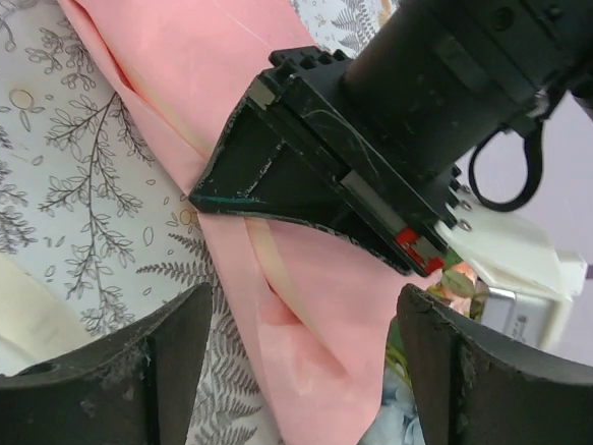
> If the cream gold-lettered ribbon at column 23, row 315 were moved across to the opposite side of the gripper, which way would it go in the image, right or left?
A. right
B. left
A
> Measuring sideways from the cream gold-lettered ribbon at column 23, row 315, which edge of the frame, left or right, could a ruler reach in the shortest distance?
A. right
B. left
B
